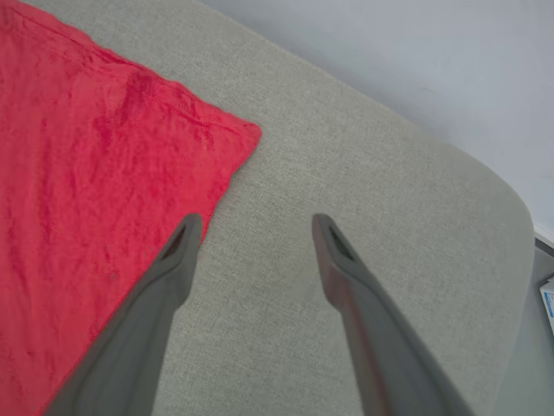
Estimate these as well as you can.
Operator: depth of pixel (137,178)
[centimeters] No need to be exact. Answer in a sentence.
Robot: The estimated depth of pixel (137,178) from the camera is 22 cm.
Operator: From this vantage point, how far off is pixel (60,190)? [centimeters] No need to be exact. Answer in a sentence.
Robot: From where the picture was taken, pixel (60,190) is about 21 cm away.
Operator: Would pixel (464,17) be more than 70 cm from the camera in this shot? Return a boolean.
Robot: false
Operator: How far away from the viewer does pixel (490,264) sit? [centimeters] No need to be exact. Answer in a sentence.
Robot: From the look of it, pixel (490,264) is 33 cm from the camera.
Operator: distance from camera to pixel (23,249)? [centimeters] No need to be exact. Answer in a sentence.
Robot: From the viewpoint of this photo, pixel (23,249) is 20 cm away.
